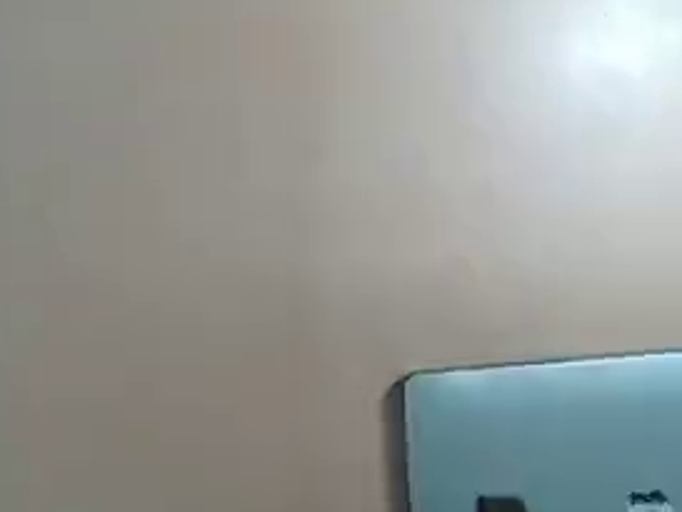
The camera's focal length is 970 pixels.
measured depth of the spot at pixel (x=266, y=106):
59 cm
the spot at pixel (x=485, y=368) depth (from camera):
62 cm
the spot at pixel (x=553, y=18) depth estimate:
60 cm
camera depth of the spot at pixel (x=620, y=505):
64 cm
spatial distance the spot at pixel (x=485, y=368) to the spot at pixel (x=488, y=91):
17 cm
camera range to the spot at pixel (x=488, y=91):
60 cm
